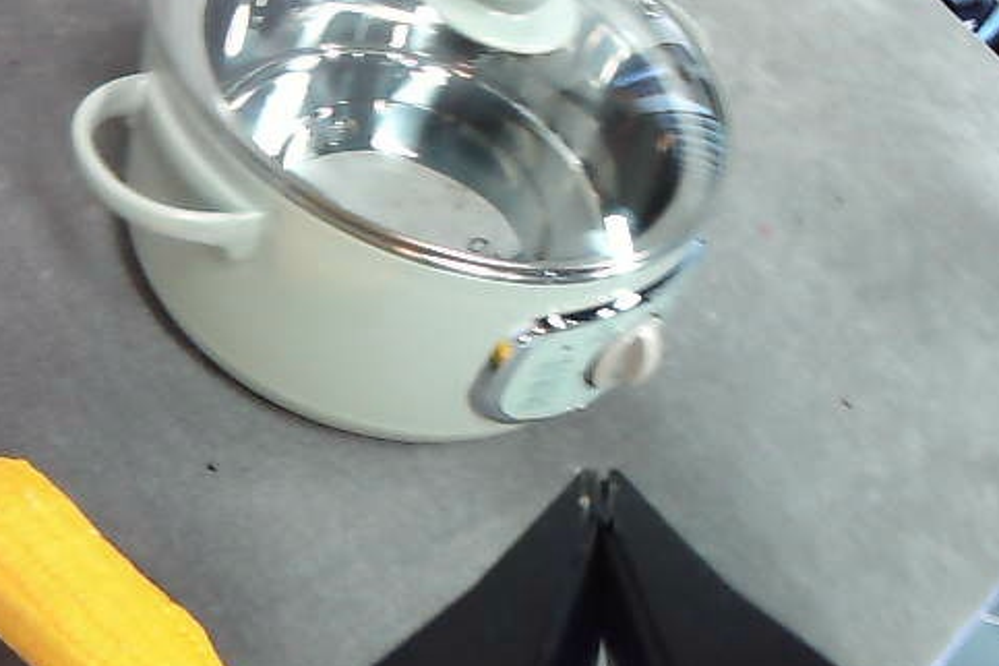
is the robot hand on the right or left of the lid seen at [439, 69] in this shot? right
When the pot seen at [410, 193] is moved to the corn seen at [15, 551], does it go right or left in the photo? left
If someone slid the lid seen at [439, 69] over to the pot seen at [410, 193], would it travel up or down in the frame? down
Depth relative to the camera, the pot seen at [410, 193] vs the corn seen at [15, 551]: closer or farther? farther
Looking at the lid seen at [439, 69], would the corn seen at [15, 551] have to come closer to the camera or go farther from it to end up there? farther
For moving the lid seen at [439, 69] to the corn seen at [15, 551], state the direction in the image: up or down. down
